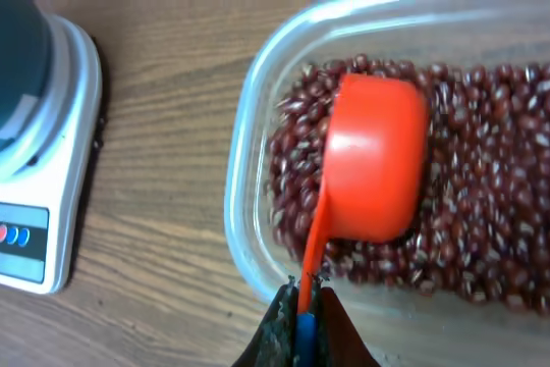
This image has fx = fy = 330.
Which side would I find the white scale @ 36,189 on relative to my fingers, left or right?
Left
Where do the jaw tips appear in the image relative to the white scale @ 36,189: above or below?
Below
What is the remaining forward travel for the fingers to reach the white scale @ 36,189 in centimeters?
14.6 cm
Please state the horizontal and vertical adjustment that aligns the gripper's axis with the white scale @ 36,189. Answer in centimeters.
Left 20.8 cm, down 3.5 cm
